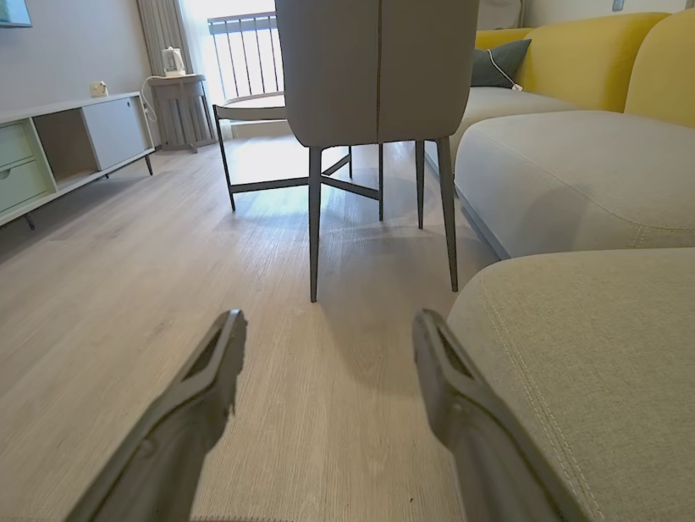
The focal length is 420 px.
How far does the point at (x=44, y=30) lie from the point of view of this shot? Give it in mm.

Roughly 2208 millimetres from the viewpoint.

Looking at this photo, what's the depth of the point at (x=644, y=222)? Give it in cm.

64 centimetres.

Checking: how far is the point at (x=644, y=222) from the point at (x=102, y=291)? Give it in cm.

I get 140 centimetres.

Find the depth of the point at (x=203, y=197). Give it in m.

Looks like 2.12 metres.

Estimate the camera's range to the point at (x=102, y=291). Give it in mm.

Somewhere near 1296 millimetres.

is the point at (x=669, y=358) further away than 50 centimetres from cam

No

